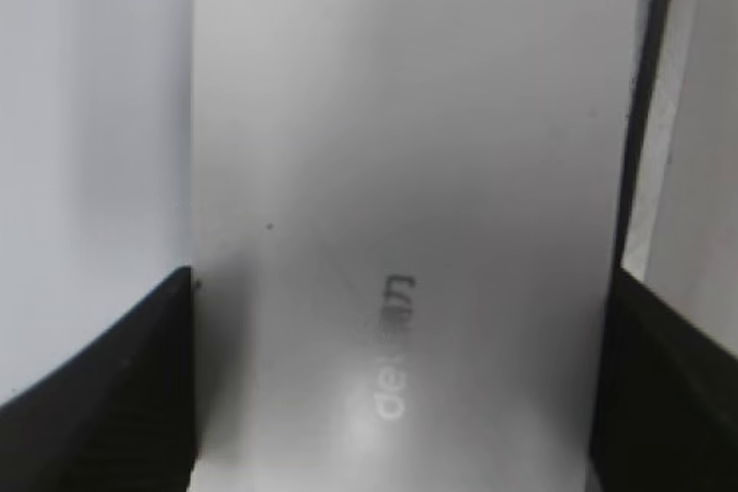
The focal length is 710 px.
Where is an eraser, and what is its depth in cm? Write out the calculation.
Location: (405, 130)
Opposite edges: (192, 187), (618, 188)
Span in the image = sqrt((618 - 192)^2 + (188 - 187)^2) = 426 px
Actual span ≈ 5.9 cm
Distance from the camera = focal length * actual span / span in the image = 710 * 5.9 / 426 = 9.8 cm
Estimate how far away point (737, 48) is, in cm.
13.9
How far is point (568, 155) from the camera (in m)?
0.10
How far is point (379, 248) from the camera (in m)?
0.10
